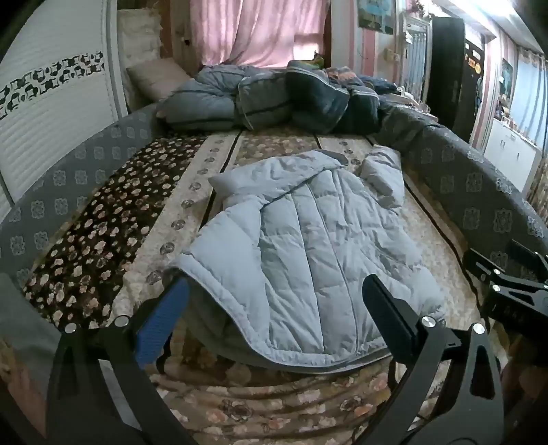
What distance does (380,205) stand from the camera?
56.0cm

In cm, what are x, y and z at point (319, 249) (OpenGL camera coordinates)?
(9.8, -6.3, -43.7)

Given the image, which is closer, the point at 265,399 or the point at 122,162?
the point at 265,399

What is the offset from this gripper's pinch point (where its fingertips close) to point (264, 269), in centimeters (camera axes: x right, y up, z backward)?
(-1.7, -6.4, -28.7)

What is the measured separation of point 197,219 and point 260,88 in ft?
3.05

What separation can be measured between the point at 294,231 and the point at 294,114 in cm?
88.9

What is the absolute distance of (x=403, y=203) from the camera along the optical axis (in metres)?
0.63

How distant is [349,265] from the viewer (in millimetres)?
402

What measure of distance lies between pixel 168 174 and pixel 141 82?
1.18m

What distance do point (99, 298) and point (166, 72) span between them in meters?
1.89

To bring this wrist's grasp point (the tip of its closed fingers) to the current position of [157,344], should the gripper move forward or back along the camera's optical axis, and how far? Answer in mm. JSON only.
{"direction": "back", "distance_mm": 61}

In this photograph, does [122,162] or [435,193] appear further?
[122,162]

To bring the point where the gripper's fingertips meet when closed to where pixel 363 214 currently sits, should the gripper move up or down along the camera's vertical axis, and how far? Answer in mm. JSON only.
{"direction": "up", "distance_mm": 48}

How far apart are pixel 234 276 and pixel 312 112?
3.408ft

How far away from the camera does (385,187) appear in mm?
576

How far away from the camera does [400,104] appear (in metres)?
0.97

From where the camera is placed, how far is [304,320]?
1.048 feet

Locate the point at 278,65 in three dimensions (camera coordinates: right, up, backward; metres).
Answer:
(0.050, 1.505, -1.684)

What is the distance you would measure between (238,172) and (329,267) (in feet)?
1.28

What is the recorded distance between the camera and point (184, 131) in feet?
3.99

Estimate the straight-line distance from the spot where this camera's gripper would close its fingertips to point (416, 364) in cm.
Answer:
9.9

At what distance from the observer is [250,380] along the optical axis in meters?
0.27

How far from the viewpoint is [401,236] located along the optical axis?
0.46 meters

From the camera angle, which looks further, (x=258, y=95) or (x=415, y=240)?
(x=258, y=95)

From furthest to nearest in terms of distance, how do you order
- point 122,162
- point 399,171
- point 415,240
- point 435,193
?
1. point 122,162
2. point 399,171
3. point 435,193
4. point 415,240

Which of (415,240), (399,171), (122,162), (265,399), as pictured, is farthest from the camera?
(122,162)

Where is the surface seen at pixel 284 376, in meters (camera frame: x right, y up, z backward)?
(0.018, -0.256, -0.278)
